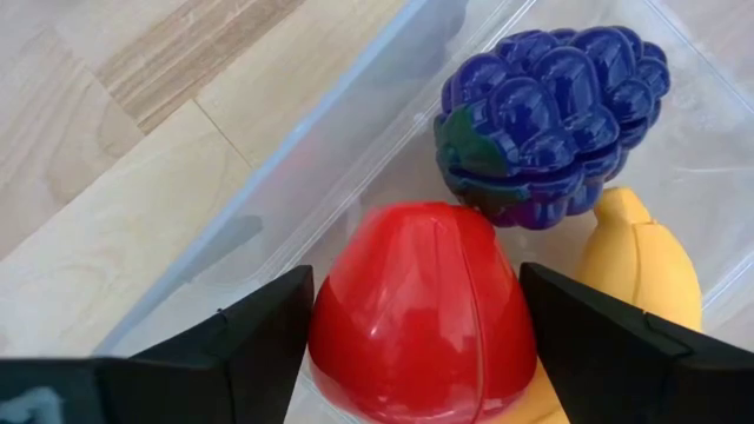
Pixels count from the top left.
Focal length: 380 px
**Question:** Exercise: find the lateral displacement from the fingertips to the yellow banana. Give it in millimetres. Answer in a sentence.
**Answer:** For the fingers to line up with the yellow banana, the hand should shift 57 millimeters right.

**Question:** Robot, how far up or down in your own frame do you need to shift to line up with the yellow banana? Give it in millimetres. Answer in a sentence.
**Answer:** In the gripper frame, the vertical correction needed to align with the yellow banana is 8 millimeters up.

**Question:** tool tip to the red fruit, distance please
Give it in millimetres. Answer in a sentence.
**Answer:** The red fruit is located 32 millimeters from the end effector's fingertips.

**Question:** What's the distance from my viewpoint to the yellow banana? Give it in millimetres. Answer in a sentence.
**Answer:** From the look of it, the yellow banana is 97 millimeters from the camera.

